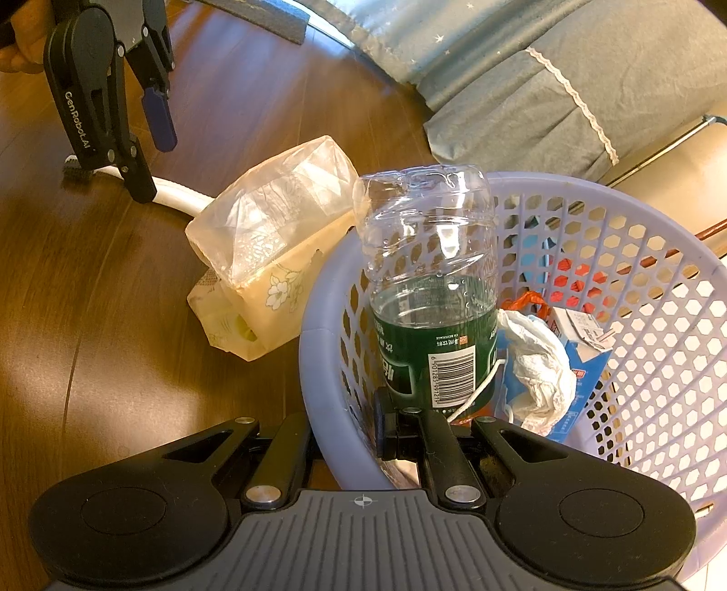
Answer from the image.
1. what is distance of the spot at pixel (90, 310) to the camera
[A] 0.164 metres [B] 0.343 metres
A
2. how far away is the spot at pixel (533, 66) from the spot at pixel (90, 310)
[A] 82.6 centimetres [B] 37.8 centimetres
A
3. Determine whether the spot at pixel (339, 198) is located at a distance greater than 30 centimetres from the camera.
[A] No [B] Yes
A
